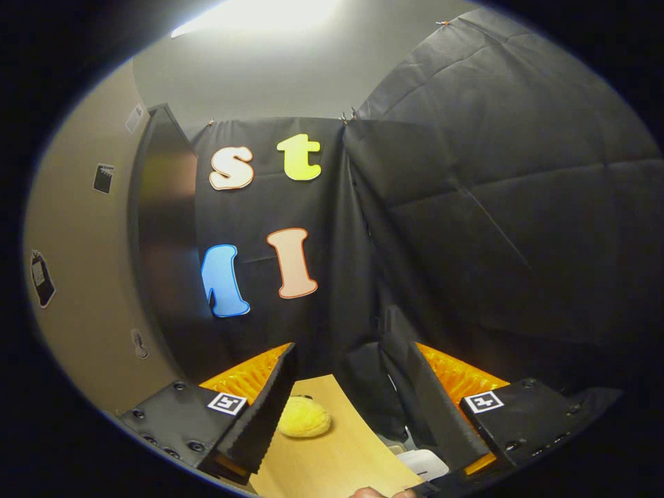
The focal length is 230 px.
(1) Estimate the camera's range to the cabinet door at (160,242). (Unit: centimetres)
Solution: 31.6
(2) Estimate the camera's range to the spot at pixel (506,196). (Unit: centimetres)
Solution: 32.1
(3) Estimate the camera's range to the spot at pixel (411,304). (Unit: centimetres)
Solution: 72.5
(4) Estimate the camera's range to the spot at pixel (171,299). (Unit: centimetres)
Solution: 32.7
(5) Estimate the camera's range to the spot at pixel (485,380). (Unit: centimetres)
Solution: 7.1
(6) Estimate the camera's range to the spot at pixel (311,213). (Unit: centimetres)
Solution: 94.5
